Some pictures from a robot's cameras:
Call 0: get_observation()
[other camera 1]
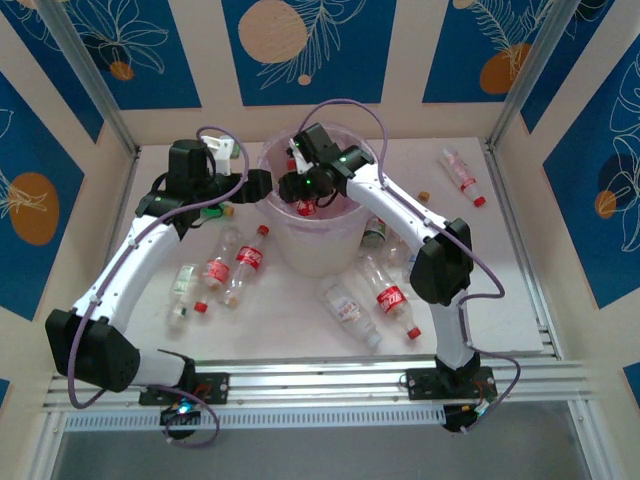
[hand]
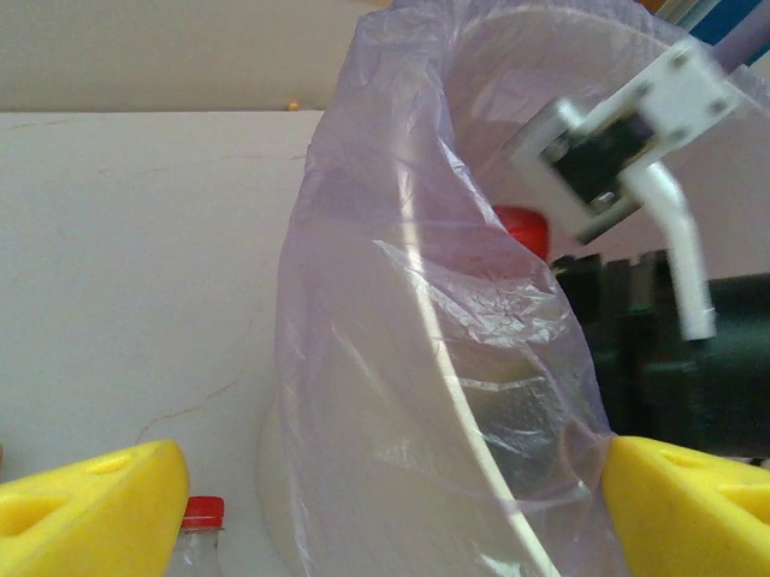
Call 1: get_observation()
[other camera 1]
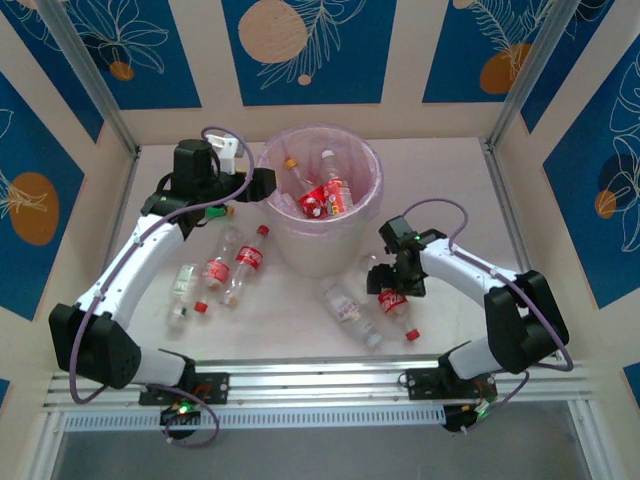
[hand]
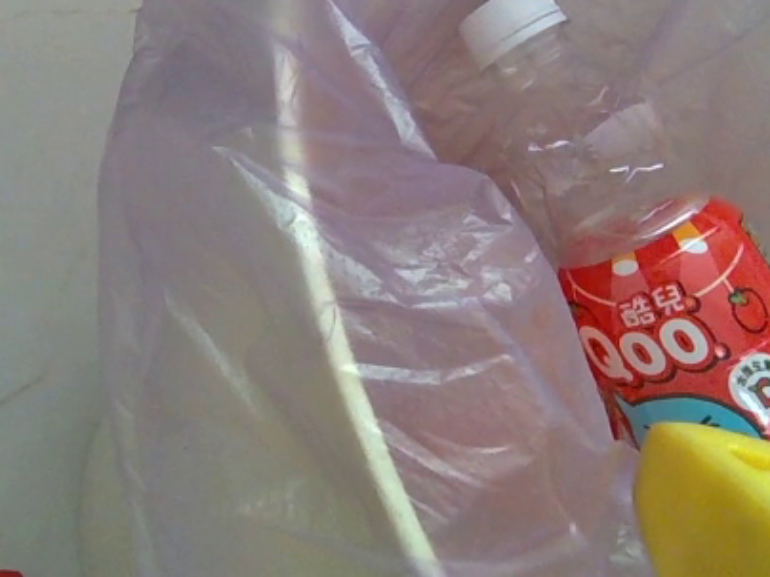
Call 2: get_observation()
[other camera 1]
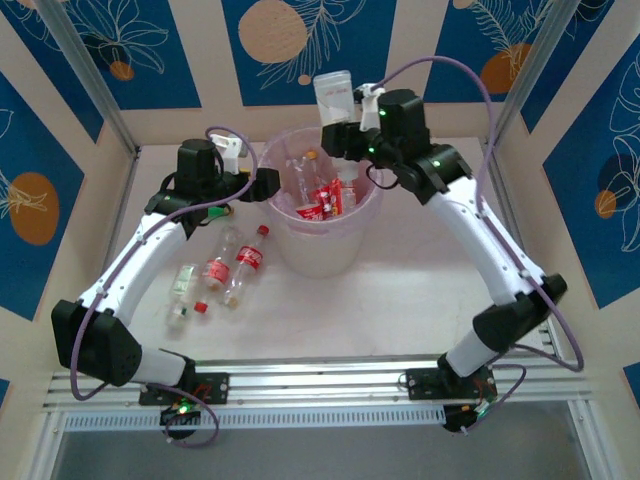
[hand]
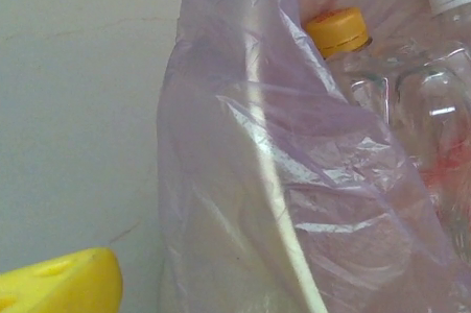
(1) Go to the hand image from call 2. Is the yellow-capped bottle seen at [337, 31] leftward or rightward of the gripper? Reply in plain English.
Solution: Right!
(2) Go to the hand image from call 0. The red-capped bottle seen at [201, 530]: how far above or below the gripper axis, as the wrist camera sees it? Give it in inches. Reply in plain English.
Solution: 7.1 inches down.
